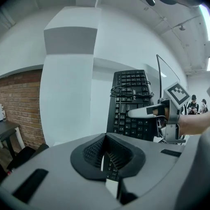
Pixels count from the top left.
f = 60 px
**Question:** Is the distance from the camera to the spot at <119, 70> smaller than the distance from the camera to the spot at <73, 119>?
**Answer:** No

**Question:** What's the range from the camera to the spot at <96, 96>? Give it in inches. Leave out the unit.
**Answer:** 25.7

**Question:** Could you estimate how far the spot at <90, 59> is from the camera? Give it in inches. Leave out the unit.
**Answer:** 16.4

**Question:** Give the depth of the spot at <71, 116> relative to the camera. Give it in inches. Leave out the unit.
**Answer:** 16.8

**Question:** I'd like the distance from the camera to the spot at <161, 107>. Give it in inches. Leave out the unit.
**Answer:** 5.4

